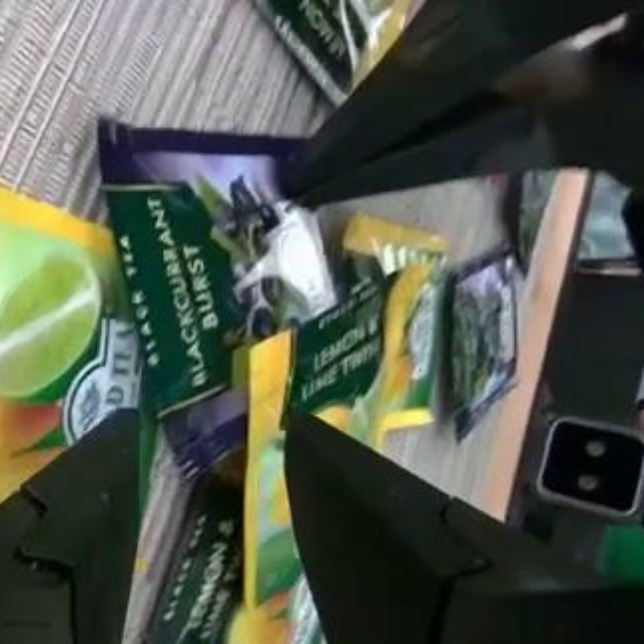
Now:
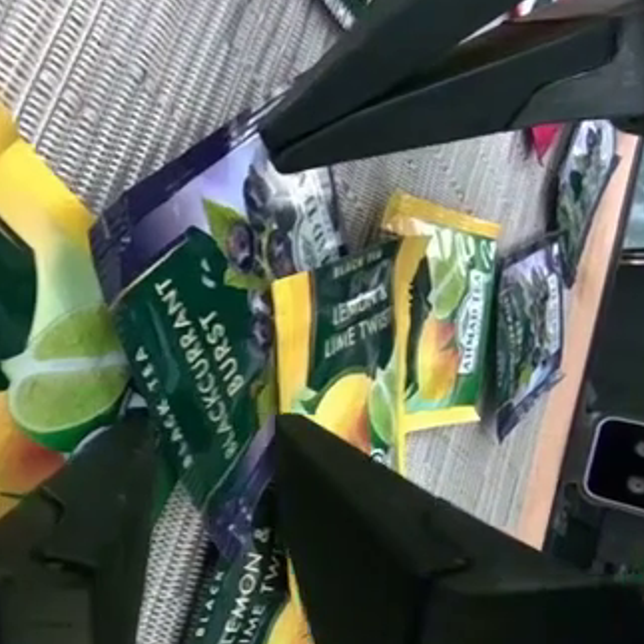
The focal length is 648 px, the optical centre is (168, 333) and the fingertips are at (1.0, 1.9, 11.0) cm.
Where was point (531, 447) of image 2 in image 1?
[488, 448]
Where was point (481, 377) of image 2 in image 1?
[435, 382]
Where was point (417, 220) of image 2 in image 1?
[376, 239]
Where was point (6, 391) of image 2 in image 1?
out of view
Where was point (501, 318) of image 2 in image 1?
[456, 328]
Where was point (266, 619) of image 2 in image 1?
[229, 605]
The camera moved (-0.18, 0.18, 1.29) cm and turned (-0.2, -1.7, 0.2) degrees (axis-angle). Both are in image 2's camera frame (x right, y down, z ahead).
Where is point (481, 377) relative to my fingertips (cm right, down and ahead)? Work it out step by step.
Same point in image 1: (435, 382)
Lens distortion: small
Without the rotation = (435, 382) rotated by (0.2, 1.7, -0.2) degrees = (458, 379)
Parallax in x = 458 − 481 = -23 px
Pixels from centre = 458 − 168 = 290 px
Depth = (focal length × move right − pixels from centre × move ahead) / parallax = (648 × (-0.18) − 290 × 1.29) / (-23) = (-116.64 − 374.1) / (-23) = -490.74 / (-23) = 21.3 cm
Right of the camera = (x − centre x) × depth / focal length = (481 − 168) × 21.3 / 648 = 10.3 cm
Down from the camera = (y − centre y) × depth / focal length = (377 − 333) × 21.3 / 648 = 1.4 cm
Offset = (right, down, depth) − fingertips = (10.3, 1.4, 21.3) − (1.0, 1.9, 11.0) = (9.3, -0.5, 10.3) cm
Between the fingers? no
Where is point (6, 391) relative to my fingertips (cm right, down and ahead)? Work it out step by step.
Same point in image 1: out of view, so can't triangulate
Estimated depth ≈ 9.1 cm
Right of the camera = (x − centre x) × depth / focal length = (6 − 168) × 9.1 / 648 = -2.3 cm
Down from the camera = (y − centre y) × depth / focal length = (391 − 333) × 9.1 / 648 = 0.8 cm
Offset = (right, down, depth) − fingertips = (-2.3, 0.8, 9.1) − (1.0, 1.9, 11.0) = (-3.3, -1.1, -1.9) cm
Between the fingers? maybe
